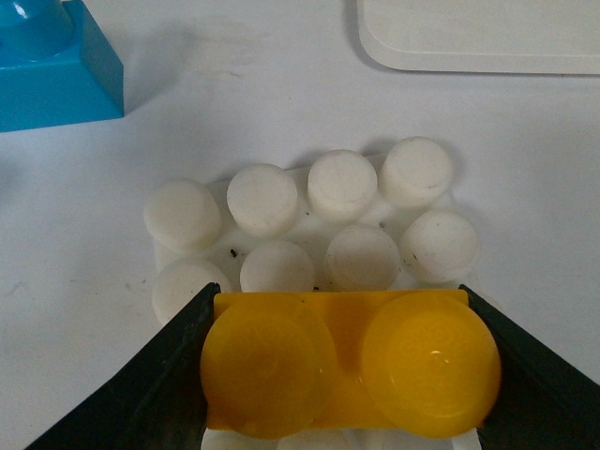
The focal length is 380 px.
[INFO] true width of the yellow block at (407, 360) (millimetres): 29
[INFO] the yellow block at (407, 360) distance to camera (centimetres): 6.9
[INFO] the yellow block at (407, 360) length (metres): 0.057
